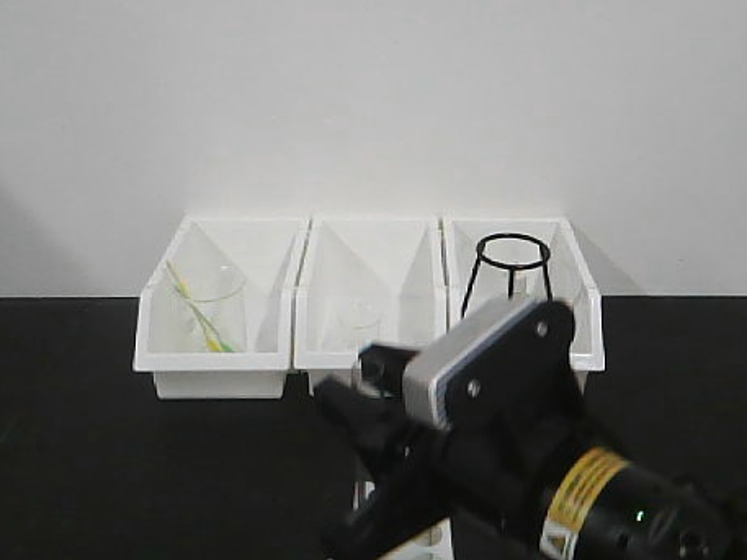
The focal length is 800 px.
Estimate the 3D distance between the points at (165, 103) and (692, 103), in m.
0.613
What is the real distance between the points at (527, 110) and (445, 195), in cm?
14.2
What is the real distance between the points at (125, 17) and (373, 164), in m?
0.324
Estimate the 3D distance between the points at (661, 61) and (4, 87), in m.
0.758
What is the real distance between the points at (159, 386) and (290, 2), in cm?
43.7
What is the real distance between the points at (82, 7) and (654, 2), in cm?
63.7
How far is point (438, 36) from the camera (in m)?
0.903
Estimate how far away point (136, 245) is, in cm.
100.9
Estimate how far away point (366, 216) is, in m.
0.988
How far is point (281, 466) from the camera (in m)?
0.760
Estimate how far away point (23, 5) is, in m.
0.892
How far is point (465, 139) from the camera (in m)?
0.950
